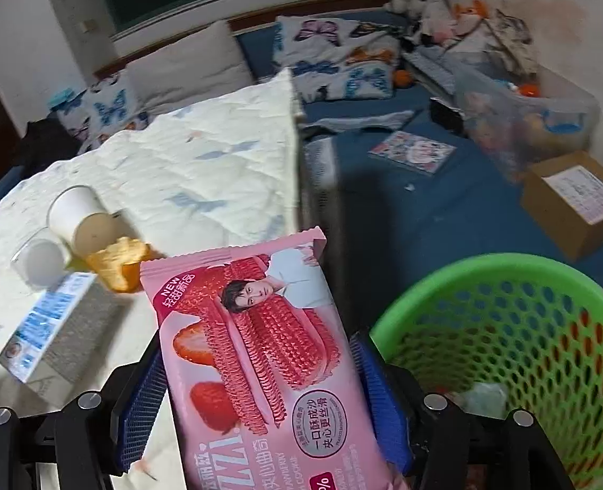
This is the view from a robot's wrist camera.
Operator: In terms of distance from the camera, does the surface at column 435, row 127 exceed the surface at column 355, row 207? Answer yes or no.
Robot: yes
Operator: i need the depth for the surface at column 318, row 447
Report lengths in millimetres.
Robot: From the lens, the surface at column 318, row 447 is about 80 millimetres away.
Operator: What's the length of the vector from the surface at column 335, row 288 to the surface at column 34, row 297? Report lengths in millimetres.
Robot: The distance from the surface at column 335, row 288 to the surface at column 34, row 297 is 496 millimetres.
